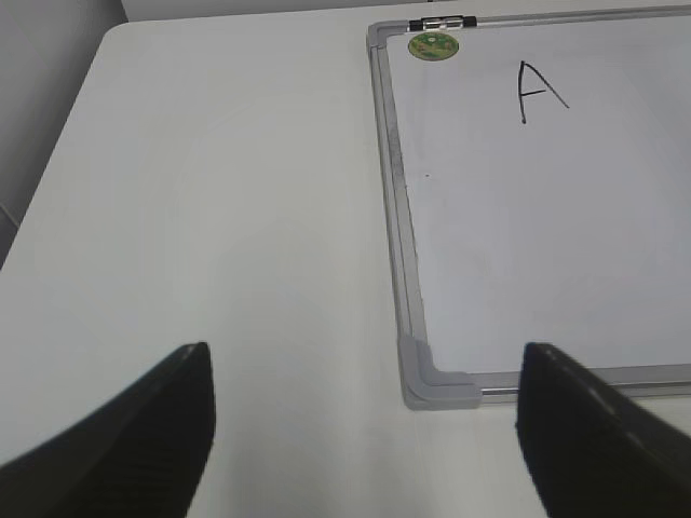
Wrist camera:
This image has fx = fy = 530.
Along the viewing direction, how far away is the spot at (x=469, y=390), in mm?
348 mm from the camera.
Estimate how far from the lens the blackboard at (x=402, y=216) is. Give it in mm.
I'd estimate 446 mm.
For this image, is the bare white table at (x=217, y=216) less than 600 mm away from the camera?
Yes
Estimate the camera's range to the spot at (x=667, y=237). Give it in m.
Close to 0.419 m.
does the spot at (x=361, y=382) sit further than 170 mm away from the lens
Yes
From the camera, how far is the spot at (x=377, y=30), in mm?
I'd estimate 620 mm.
